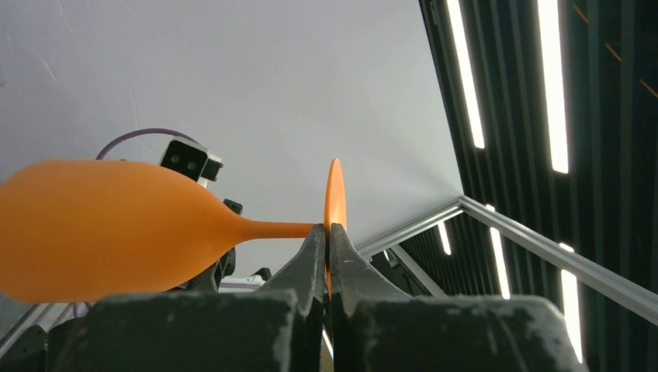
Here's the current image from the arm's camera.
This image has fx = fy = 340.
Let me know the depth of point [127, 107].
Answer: Around 67.3 cm.
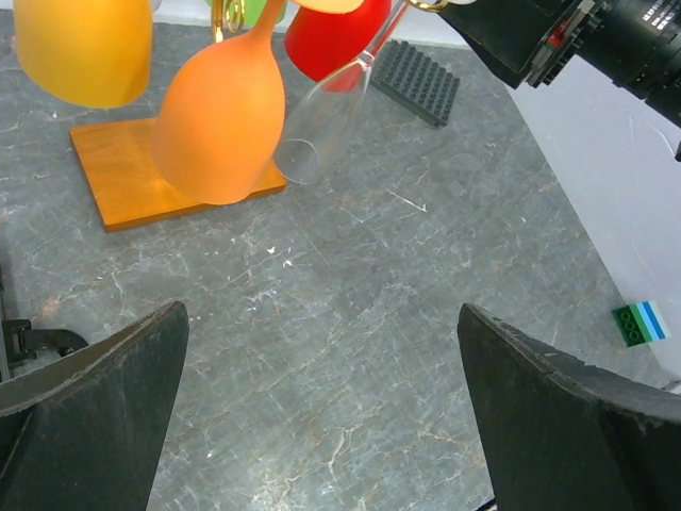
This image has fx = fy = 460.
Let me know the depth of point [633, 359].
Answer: Around 74.6 cm.
